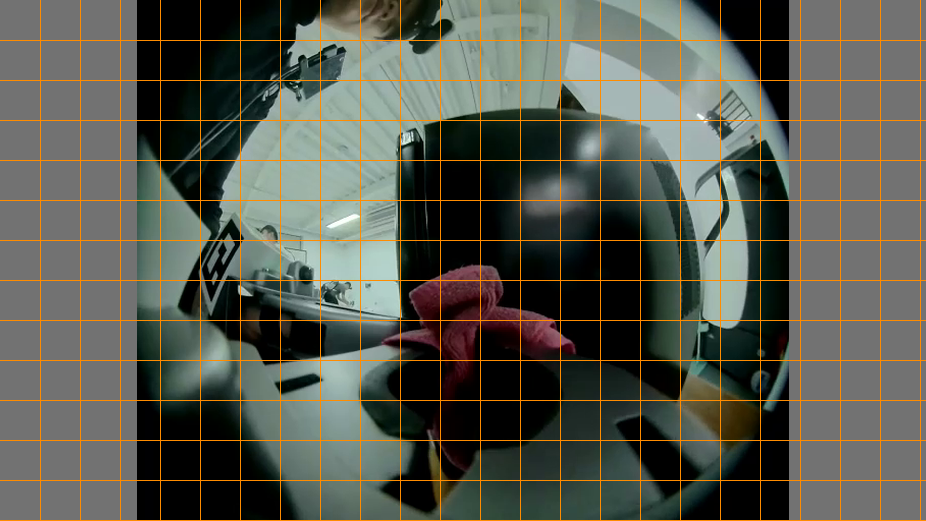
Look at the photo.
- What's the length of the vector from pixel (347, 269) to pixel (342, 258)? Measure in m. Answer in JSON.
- {"answer_m": 0.41}
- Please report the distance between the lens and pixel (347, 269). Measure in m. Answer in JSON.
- {"answer_m": 4.50}
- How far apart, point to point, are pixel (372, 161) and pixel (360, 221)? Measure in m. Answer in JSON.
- {"answer_m": 2.18}
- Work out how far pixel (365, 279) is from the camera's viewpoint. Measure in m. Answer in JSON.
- {"answer_m": 4.32}
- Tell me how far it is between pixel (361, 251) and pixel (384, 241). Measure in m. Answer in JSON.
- {"answer_m": 0.95}
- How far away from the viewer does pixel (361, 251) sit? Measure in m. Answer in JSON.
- {"answer_m": 4.42}
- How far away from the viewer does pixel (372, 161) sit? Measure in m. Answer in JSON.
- {"answer_m": 2.05}
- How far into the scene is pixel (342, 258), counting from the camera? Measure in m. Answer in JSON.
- {"answer_m": 4.51}
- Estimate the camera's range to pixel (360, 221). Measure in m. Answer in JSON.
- {"answer_m": 3.70}
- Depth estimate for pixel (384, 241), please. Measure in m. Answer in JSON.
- {"answer_m": 4.27}
